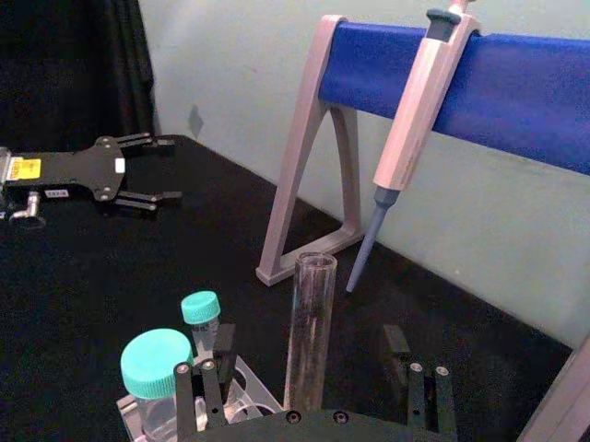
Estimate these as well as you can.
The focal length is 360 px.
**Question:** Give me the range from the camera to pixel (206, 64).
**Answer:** Around 705 mm

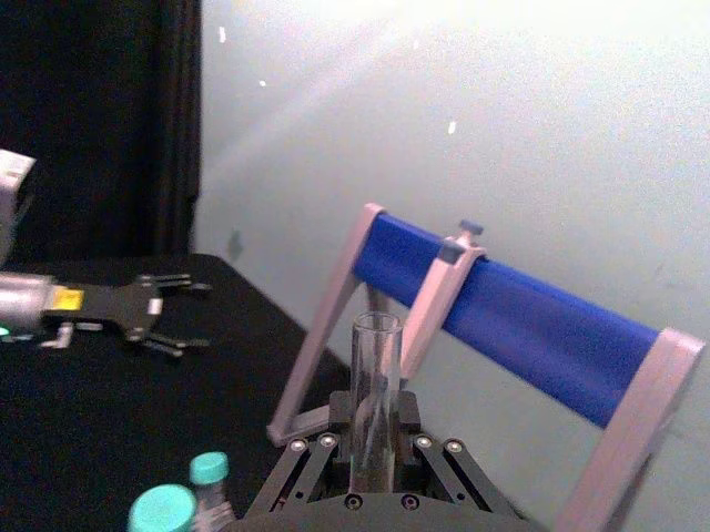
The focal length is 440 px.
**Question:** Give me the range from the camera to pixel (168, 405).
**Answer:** Around 512 mm

